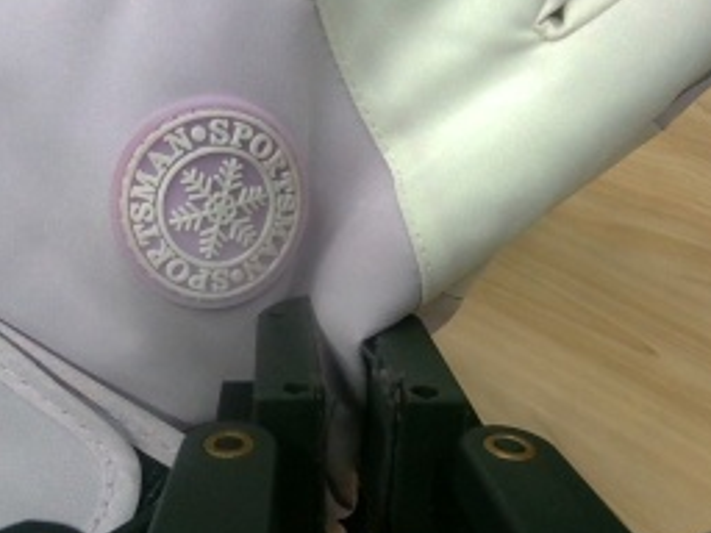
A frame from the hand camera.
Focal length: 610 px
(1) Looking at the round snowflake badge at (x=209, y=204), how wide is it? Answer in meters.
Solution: Approx. 0.028 meters
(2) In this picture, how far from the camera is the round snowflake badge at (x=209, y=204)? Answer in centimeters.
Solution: Approx. 9.0 centimeters
